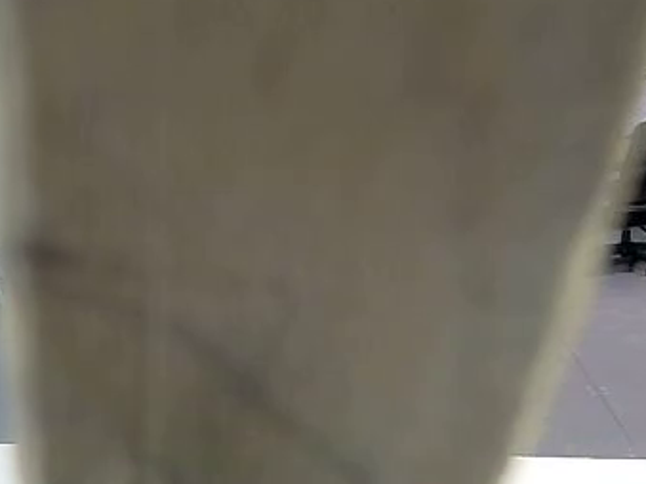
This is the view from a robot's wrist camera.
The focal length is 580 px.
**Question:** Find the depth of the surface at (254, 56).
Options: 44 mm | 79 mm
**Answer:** 44 mm

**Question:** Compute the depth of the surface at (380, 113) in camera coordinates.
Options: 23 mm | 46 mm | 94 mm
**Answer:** 46 mm

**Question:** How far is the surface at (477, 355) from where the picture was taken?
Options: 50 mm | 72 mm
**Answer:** 50 mm

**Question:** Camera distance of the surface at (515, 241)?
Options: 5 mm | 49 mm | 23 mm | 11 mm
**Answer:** 49 mm

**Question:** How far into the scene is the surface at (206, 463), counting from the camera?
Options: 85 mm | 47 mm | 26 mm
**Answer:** 47 mm

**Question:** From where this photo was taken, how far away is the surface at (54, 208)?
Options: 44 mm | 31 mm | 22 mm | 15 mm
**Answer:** 44 mm

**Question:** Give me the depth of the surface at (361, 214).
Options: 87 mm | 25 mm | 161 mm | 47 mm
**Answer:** 47 mm

